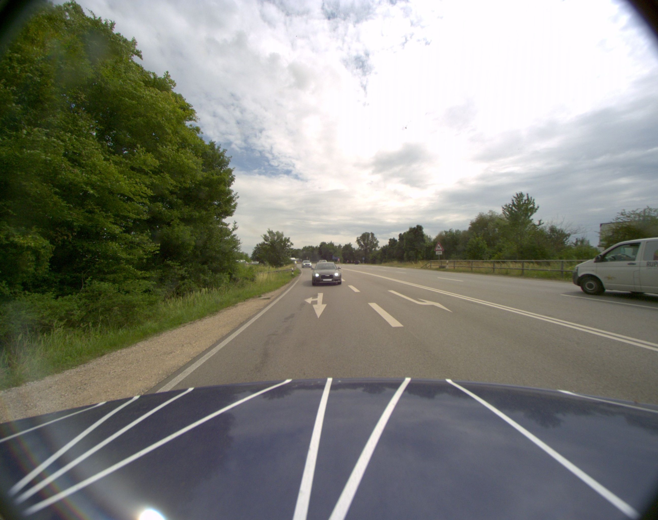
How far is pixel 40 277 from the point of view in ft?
20.8

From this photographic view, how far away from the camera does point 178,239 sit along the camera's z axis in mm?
9033

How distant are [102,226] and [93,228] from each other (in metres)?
0.55

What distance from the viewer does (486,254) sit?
38.7m

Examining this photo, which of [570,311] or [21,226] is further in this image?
[570,311]

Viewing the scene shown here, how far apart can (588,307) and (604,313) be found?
937 millimetres

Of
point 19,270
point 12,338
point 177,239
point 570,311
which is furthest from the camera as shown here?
point 177,239

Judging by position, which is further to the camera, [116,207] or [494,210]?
[494,210]

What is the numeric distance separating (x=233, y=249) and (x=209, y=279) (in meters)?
2.13

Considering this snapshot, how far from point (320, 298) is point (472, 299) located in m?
6.04

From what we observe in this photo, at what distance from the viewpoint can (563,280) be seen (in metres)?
13.3

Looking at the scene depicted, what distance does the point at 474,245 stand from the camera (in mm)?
38609

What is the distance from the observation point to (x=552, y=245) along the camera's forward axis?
83.3 ft

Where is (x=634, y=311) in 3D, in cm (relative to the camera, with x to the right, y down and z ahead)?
(837, 135, 636)

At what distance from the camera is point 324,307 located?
8.36 metres

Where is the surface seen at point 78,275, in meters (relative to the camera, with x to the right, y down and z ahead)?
(-8.78, 0.46, 8.06)

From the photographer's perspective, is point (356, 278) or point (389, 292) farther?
point (356, 278)

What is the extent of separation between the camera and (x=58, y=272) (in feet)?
25.5

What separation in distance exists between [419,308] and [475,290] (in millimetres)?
5481

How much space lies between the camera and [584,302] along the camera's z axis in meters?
7.71

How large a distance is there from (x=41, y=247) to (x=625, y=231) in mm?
29983

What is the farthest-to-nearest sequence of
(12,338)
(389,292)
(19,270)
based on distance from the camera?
1. (389,292)
2. (19,270)
3. (12,338)

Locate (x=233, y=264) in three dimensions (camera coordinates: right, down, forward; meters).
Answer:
(-5.24, 0.13, 12.50)
